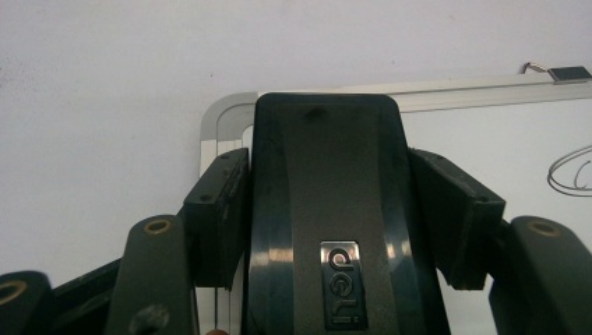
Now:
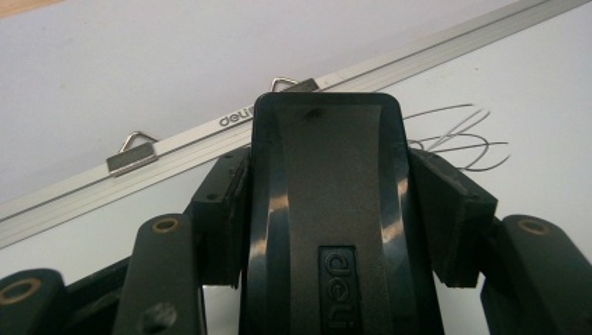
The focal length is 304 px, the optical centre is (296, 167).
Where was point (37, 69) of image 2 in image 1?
[423, 0]
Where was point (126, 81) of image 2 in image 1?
[501, 26]
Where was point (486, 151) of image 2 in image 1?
out of view
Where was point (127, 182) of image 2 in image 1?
[564, 90]
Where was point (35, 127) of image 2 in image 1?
[437, 39]
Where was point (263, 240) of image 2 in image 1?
moved
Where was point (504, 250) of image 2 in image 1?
on the gripper
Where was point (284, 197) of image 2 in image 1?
moved
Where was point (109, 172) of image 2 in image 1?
[553, 79]
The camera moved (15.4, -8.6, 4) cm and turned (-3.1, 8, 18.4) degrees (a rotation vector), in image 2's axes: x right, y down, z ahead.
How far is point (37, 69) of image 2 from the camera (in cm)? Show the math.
Same point in image 1: (423, 0)
Lens distortion: small
Without the rotation = (423, 0) rotated by (3.1, -8, -18.4) degrees = (319, -41)
Shift in x = 319 - 37 = 282 px
Pixels from centre = 319 - 296 = 23 px
Depth = (focal length × move right - pixels from centre × move ahead) / shift = (304 × 15.4 - 23 × 4) / 282 = (4681.6 - 92) / 282 = 4589.6 / 282 = 16.3 cm
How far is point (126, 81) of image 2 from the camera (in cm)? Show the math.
Same point in image 1: (501, 26)
Lens distortion: small
Without the rotation = (501, 26) rotated by (3.1, -8, -18.4) degrees = (397, -33)
Shift in x = 397 - 126 = 271 px
Pixels from centre = 397 - 296 = 101 px
Depth = (focal length × move right - pixels from centre × move ahead) / shift = (304 × 15.4 - 101 × 4) / 271 = (4681.6 - 404) / 271 = 4277.6 / 271 = 15.8 cm
